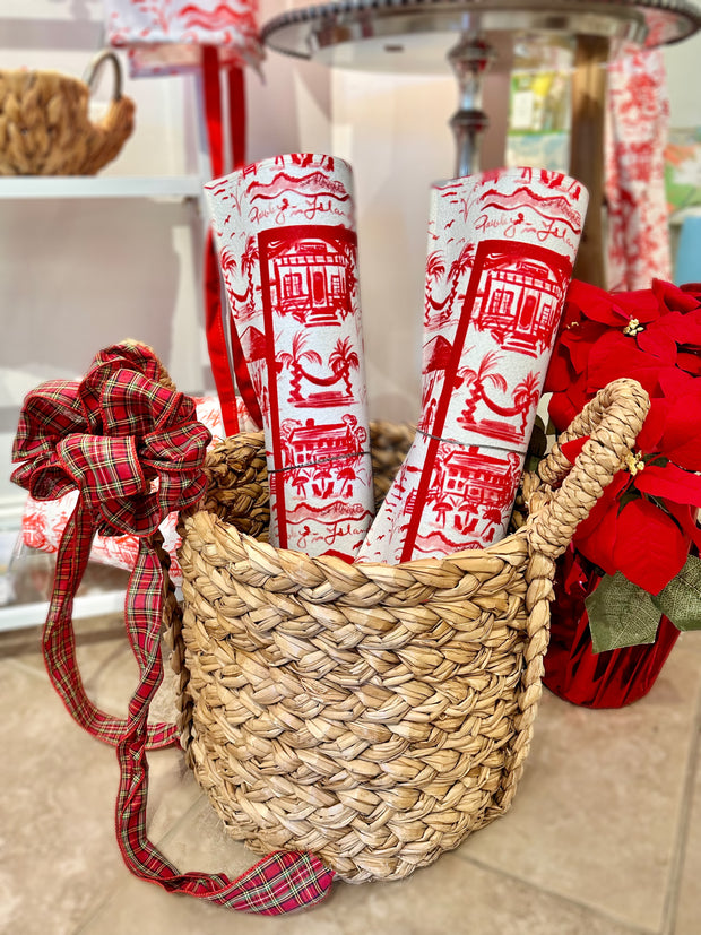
What's the span of the plaid ribbon bow at x=135, y=496 along its longest direction? Use a full sentence. -> Taking its longest dimension, the plaid ribbon bow at x=135, y=496 measures about 45.5 cm.
20 cm wide hole, the woven seagrass basket at x=371, y=661 pass or not -> No
Q: distance between the plaid ribbon bow at x=135, y=496 and the woven seagrass basket at x=371, y=661? Use a full sentence. -> A string stretched from the plaid ribbon bow at x=135, y=496 to the woven seagrass basket at x=371, y=661 would measure 23.4 cm.
